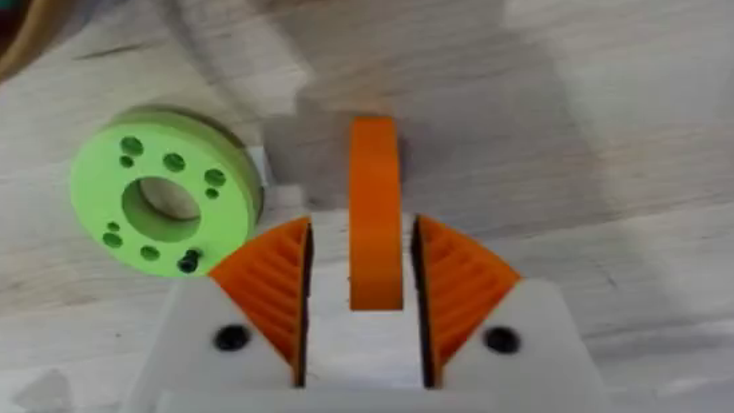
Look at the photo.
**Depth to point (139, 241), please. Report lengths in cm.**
roughly 24.5 cm

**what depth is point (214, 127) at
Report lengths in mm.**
roughly 234 mm

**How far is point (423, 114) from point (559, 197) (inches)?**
roughly 3.4 in

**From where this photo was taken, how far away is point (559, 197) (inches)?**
roughly 10.1 in

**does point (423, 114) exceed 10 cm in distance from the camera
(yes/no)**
yes

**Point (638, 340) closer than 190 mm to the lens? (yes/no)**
no

